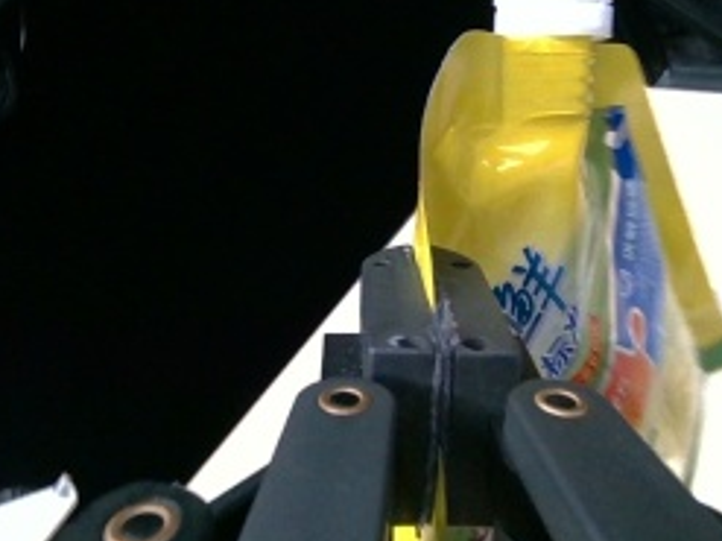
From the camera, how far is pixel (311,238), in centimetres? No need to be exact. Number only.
115
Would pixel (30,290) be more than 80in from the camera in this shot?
Nope.
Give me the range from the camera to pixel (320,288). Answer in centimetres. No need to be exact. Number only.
120
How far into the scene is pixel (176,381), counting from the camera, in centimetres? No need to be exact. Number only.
110
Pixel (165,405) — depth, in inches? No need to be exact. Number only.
43
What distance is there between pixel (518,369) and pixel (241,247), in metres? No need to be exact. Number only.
1.03
